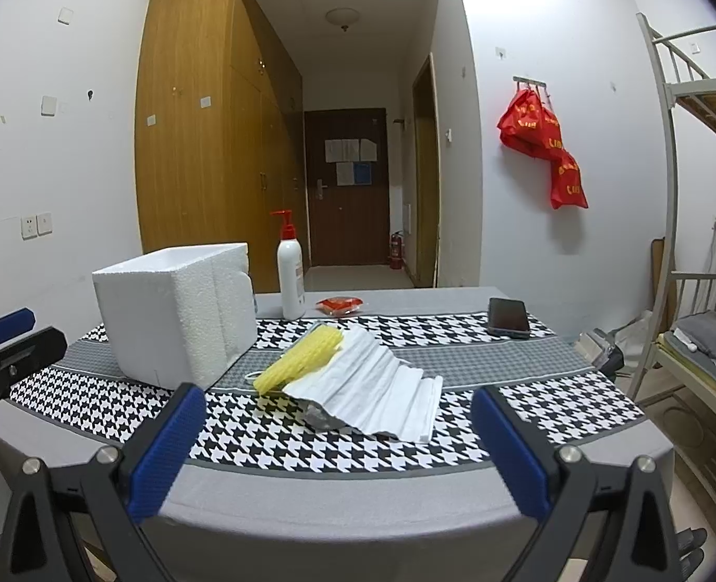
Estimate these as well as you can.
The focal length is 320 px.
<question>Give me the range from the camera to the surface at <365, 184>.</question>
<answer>Its depth is about 388.3 centimeters.</answer>
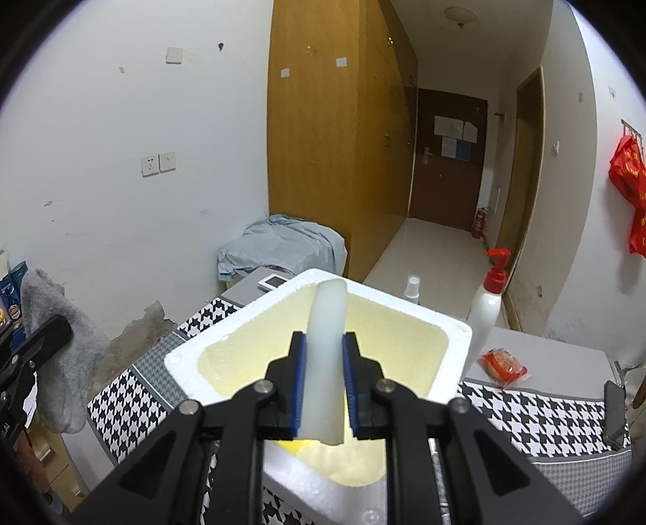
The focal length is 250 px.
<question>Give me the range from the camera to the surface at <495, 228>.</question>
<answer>Its depth is about 239.2 centimeters.</answer>
